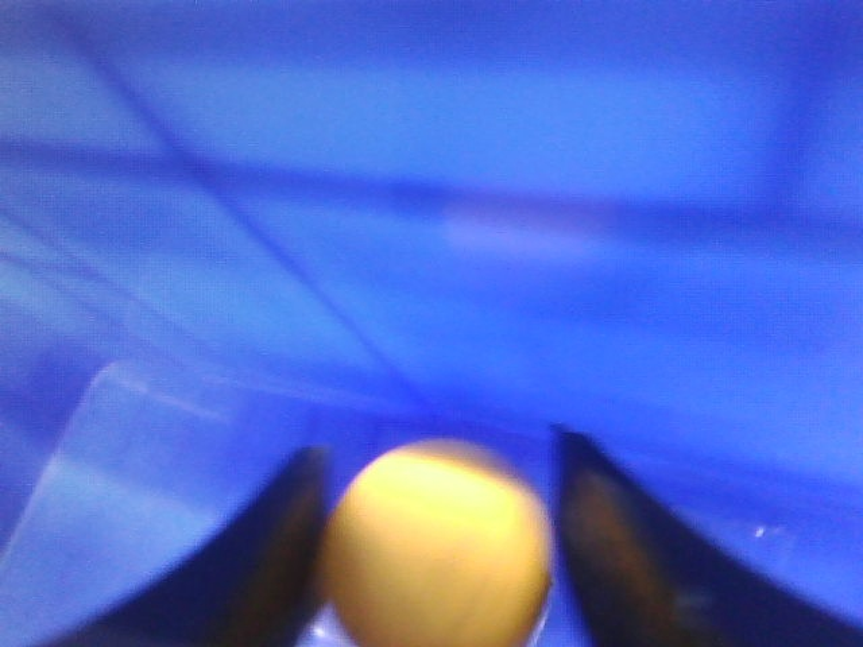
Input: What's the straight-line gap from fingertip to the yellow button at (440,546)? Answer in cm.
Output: 2.3 centimetres
